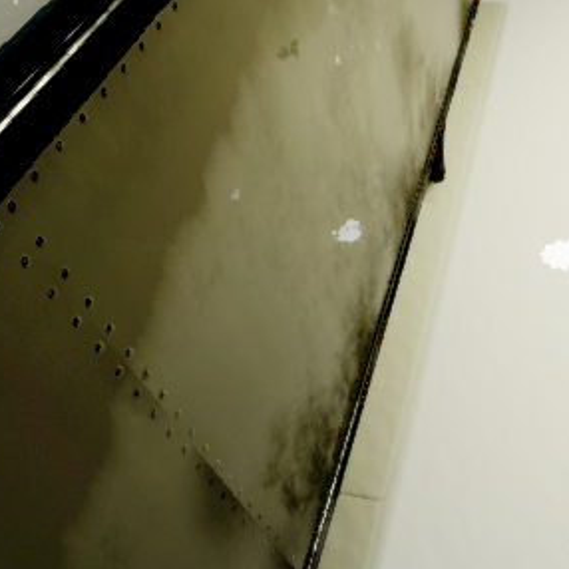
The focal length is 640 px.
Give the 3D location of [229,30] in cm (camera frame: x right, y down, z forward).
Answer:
(-21, -94, 236)

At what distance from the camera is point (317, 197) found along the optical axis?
10.4ft

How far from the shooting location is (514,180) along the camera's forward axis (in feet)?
20.1

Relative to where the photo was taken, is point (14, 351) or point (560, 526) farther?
point (560, 526)

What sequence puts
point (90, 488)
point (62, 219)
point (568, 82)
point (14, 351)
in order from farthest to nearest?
point (568, 82) > point (90, 488) > point (62, 219) > point (14, 351)

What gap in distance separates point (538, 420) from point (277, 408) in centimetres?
242

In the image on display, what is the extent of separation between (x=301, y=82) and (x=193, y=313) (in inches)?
51.8

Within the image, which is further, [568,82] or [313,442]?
[568,82]

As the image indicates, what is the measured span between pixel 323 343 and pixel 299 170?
91 centimetres

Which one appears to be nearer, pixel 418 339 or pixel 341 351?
pixel 341 351

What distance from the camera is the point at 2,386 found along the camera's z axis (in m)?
1.50

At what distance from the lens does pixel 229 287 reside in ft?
7.99

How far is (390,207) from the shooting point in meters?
4.27

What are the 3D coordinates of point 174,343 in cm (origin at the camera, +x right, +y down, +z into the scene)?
(-38, 20, 212)

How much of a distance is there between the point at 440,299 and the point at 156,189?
12.7ft

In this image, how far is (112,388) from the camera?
1.85 meters

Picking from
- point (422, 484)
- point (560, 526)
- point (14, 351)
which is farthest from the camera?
point (422, 484)

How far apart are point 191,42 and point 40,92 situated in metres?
0.74

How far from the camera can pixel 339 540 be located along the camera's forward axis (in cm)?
426

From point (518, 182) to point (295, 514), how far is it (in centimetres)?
424

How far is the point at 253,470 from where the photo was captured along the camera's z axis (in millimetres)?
2674

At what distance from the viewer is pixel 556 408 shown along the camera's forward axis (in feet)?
14.7

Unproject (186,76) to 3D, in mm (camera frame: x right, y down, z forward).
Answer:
(-335, -695, 2123)
